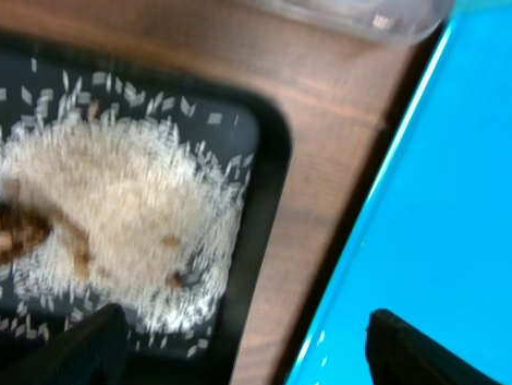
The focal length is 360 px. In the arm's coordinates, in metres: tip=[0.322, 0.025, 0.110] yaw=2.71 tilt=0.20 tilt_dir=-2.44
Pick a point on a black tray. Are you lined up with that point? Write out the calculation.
Black tray: at (251, 132)
Going straight down, the gripper lands at: (229, 201)
Error right in the image ≈ 0.012 m
Error up in the image ≈ 0.039 m
Image right, in the arm's axes = (cos(yaw), sin(yaw)) = (cos(2.71), sin(2.71)) = (-0.908, 0.418)
Image up, in the arm's axes = (-sin(yaw), cos(yaw)) = (-0.418, -0.908)
Move = error right · image right + error up · image up = 0.012 · (-0.908, 0.418) + 0.039 · (-0.418, -0.908) = (-0.027, -0.030) m
Goal = tip + move = (0.322, 0.025) + (-0.027, -0.030) = (0.295, -0.005) m
Length of the move = √((-0.027)² + (-0.030)²) = 0.040 m
Lined up (within 0.02 m)? 0.040 ≥ 0.02, so no
